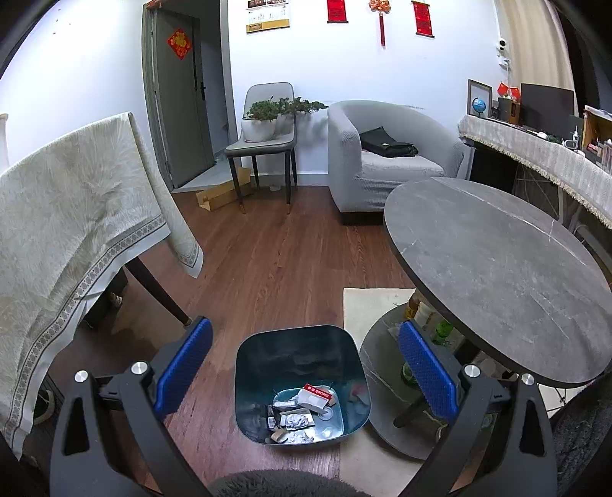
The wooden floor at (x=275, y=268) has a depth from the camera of one hundred three centimetres.
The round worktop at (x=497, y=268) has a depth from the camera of twenty centimetres.
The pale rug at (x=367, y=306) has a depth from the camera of eighty-three centimetres.
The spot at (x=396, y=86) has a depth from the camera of one hundred twenty-five centimetres.
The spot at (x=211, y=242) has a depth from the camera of one hundred twenty-three centimetres.
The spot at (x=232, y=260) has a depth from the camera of one hundred nine centimetres.
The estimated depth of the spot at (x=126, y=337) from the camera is seventy-one centimetres.
